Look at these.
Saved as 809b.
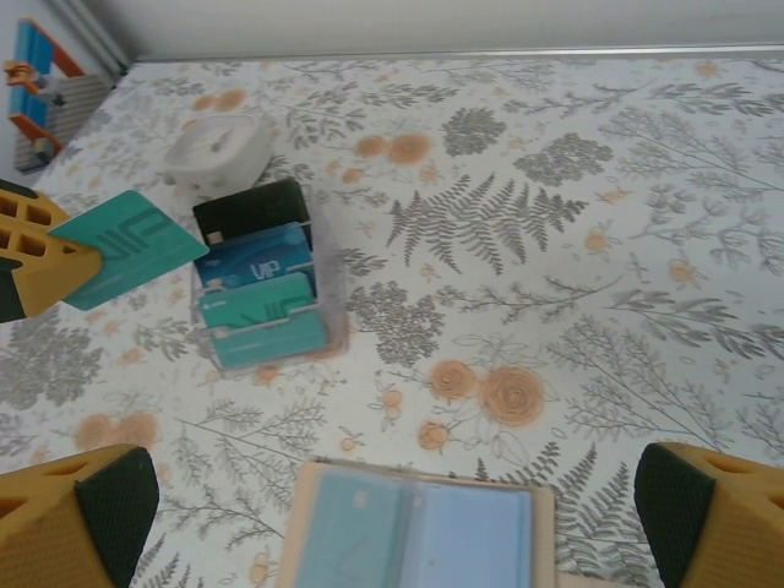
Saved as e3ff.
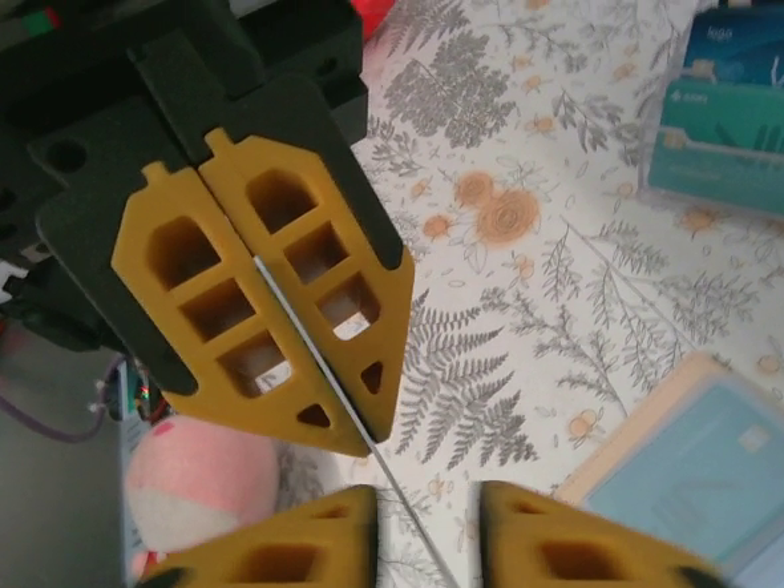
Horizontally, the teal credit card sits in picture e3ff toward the right.
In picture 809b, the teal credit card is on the left.
